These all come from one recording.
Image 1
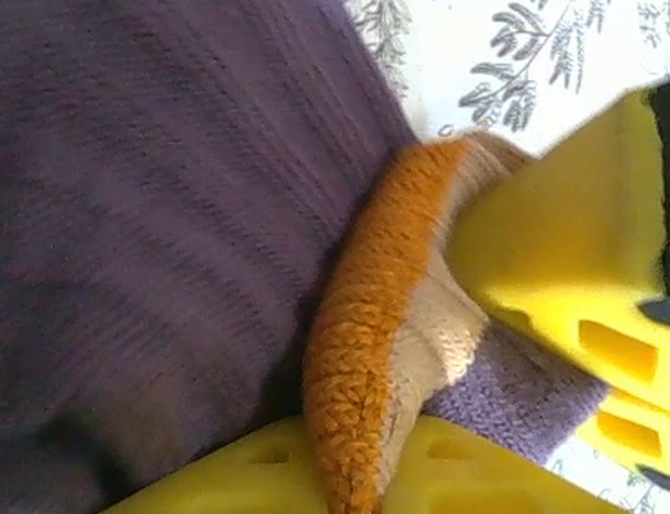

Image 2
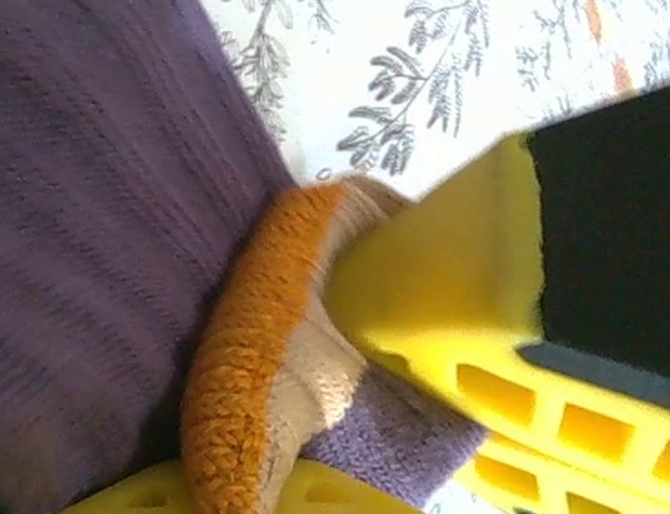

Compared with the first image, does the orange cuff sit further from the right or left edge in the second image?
Right
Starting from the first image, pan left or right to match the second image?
Right
